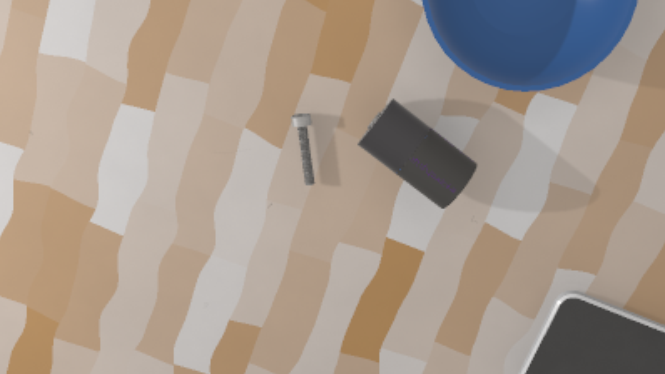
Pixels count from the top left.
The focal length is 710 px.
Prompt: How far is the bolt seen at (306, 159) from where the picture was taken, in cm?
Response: 42.4

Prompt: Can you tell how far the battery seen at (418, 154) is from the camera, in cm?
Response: 38.6

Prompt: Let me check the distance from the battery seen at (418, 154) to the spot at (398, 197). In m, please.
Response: 0.050

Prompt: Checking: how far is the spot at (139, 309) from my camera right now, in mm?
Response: 484

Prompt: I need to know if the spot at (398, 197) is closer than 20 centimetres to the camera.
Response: no

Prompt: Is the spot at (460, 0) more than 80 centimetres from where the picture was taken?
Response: no

